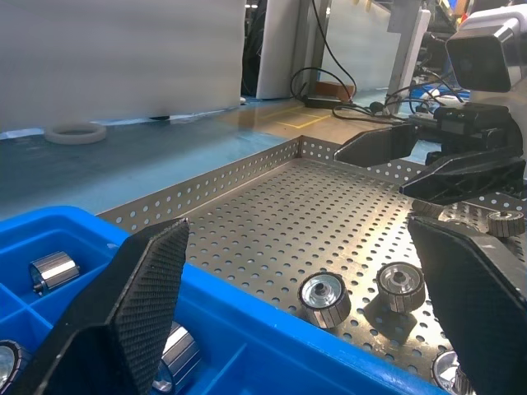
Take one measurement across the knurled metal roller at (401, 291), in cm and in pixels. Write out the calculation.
Physical size: about 3.9 cm
Edges: (401, 262), (401, 312)
Size in the image = 312 - 262 = 50 px
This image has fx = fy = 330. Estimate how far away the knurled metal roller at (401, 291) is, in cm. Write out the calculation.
Distance from the camera = focal length * physical size / size in the image = 330 * 3.9 / 50 = 25.7 cm
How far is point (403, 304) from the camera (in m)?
0.25
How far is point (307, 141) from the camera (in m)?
0.57
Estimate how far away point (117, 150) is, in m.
0.53
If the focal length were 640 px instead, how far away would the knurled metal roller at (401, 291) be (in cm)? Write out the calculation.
Distance from the camera = focal length * physical size / size in the image = 640 * 3.9 / 50 = 49.9 cm
